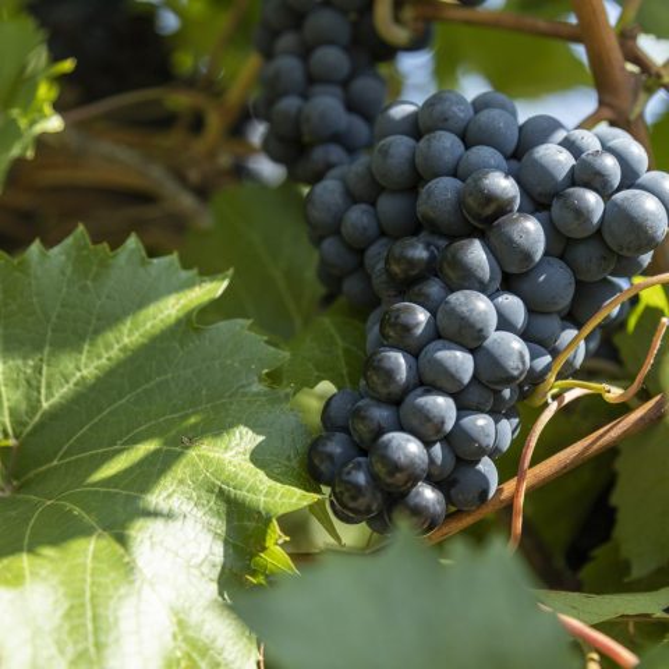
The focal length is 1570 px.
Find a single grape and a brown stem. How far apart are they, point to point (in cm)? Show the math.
Single grape: pixel (545, 286), depth ≈ 36.6 cm
Brown stem: pixel (559, 464), depth ≈ 37.3 cm
Difference across the image ≈ 4.2 cm
Depth difference = 37.3 - 36.6 = 0.7 cm
Total distance = √(difference across the image² + depth difference²) = √(4.2² + 0.7²) = 4.3 cm
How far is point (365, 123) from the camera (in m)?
0.460
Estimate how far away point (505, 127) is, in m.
0.380
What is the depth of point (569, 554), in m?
0.469
